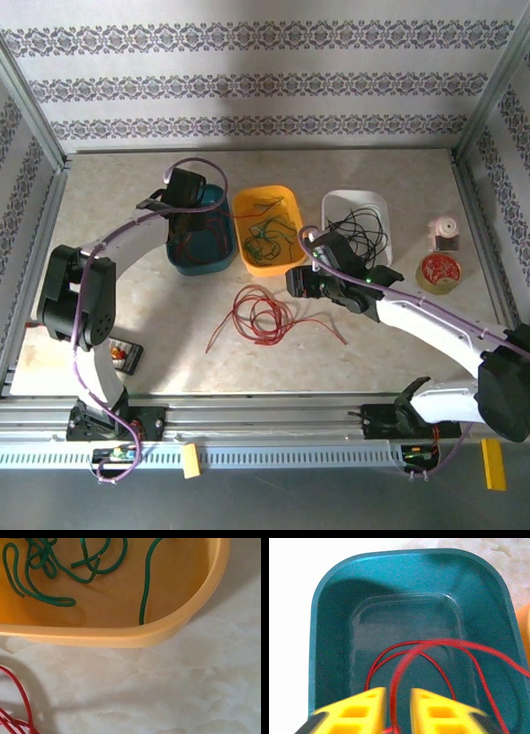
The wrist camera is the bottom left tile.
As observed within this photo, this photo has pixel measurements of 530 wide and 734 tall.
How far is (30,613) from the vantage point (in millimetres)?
229

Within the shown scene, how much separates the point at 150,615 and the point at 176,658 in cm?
3.4

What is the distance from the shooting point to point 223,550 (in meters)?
0.156

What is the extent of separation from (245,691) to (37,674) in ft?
0.456

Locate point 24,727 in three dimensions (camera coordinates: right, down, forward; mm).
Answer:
(-75, 64, 208)

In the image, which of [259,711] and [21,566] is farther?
[21,566]

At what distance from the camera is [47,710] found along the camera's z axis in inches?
8.27

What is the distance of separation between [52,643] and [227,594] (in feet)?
0.407

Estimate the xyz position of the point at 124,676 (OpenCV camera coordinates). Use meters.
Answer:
(-0.005, 0.027, 0.211)

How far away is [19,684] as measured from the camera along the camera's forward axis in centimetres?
21.5

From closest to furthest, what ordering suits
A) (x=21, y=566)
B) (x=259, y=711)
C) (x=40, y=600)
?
(x=259, y=711) < (x=40, y=600) < (x=21, y=566)

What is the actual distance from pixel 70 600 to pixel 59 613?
1.4 centimetres

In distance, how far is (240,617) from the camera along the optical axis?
21.3 cm

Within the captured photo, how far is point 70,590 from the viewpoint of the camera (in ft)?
0.758

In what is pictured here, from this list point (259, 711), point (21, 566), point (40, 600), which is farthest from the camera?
point (21, 566)

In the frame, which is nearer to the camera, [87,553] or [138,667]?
[138,667]

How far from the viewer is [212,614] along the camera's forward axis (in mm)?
216

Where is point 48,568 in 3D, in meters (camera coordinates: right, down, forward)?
(-0.062, -0.051, 0.238)

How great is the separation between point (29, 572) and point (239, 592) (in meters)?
0.149

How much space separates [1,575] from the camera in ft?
0.734

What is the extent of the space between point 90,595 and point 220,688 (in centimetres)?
10.9

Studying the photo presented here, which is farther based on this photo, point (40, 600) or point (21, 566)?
point (21, 566)

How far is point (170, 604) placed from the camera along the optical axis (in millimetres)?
217
